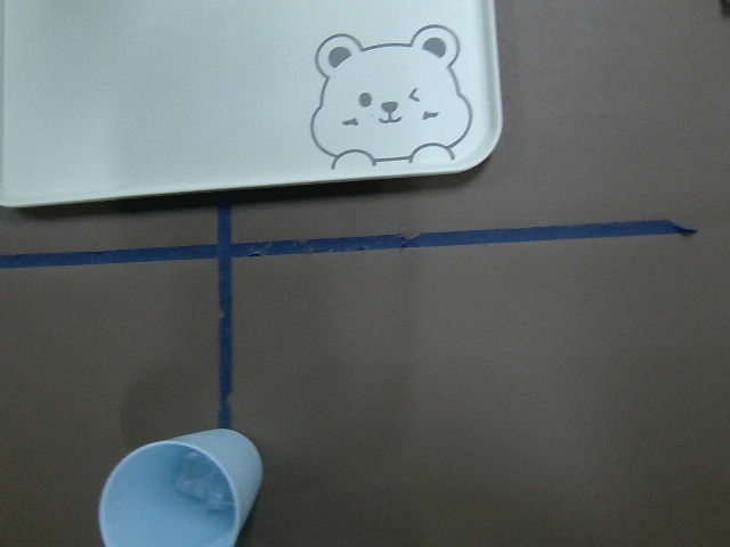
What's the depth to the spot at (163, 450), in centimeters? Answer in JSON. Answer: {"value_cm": 31.4}
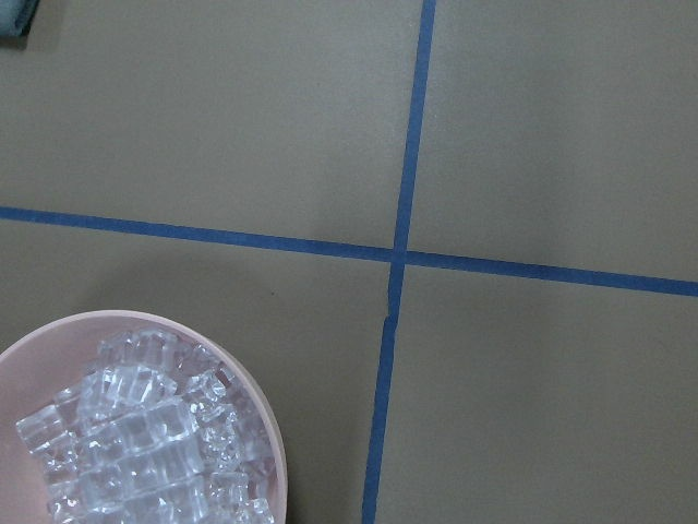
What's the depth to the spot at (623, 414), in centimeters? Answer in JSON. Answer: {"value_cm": 34.4}
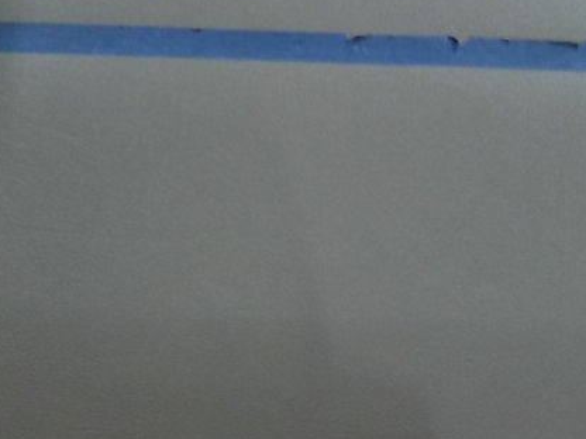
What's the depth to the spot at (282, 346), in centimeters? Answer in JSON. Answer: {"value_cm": 17.6}
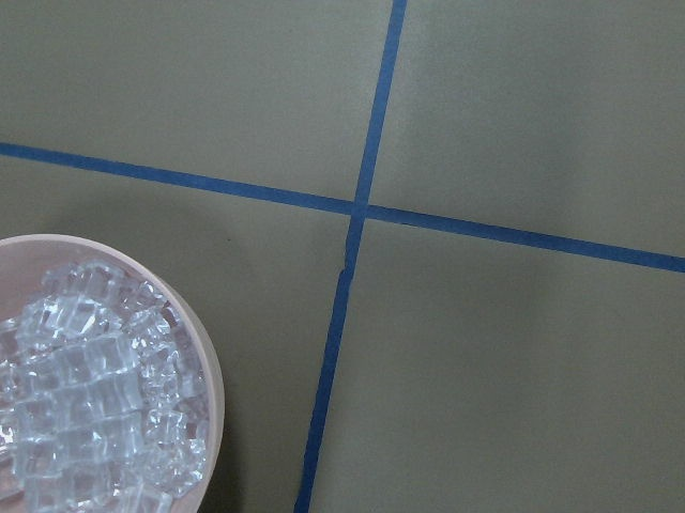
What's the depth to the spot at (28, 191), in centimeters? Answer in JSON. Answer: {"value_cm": 38.0}
